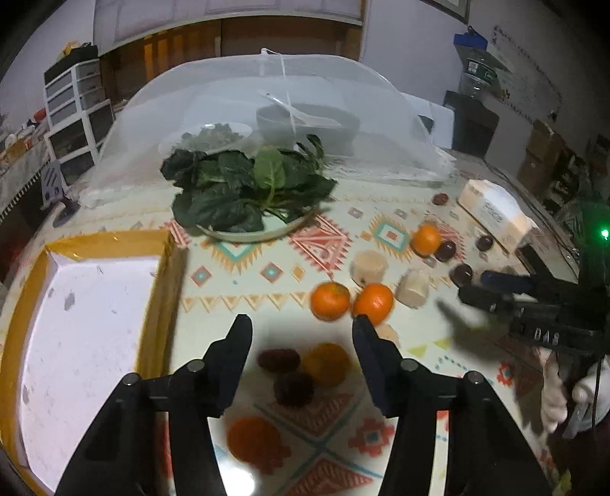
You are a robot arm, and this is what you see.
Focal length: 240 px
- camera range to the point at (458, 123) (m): 1.05
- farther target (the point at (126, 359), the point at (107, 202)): point at (107, 202)
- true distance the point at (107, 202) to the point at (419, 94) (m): 1.65
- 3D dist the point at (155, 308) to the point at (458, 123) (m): 1.67
